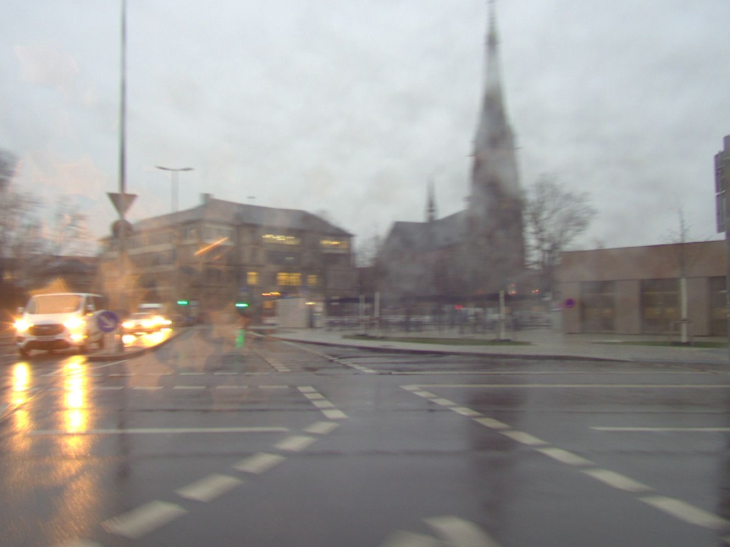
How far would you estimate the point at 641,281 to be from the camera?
95.8 feet

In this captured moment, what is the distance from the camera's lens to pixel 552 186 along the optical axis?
7546 centimetres

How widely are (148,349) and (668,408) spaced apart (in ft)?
82.5

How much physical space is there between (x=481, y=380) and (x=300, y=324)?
136 feet

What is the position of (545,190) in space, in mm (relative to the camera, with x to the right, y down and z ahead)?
(25574, -11397, 79213)

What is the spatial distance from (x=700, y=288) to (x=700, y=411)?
5.79 metres

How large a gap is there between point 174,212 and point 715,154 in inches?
1395

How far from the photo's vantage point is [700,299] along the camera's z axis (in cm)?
2740

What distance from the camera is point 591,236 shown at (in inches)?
1213

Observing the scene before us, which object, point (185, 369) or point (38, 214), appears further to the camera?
point (38, 214)

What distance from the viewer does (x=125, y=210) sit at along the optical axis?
628 inches

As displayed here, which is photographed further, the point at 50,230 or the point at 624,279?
the point at 50,230

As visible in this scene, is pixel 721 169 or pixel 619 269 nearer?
pixel 721 169

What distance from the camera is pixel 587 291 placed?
102 feet

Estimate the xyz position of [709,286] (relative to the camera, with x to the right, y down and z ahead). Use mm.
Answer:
(16704, 646, 27291)

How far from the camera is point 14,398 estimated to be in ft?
27.0

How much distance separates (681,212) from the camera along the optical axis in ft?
71.5

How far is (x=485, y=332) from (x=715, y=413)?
13393 millimetres

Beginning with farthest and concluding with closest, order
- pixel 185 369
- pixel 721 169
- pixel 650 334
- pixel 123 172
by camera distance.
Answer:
pixel 650 334 → pixel 721 169 → pixel 123 172 → pixel 185 369

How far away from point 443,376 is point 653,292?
2254cm

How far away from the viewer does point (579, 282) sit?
3110 centimetres

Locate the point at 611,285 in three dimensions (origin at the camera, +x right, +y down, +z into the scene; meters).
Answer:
(13.36, 0.66, 30.29)

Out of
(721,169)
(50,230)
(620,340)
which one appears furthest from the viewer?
(50,230)
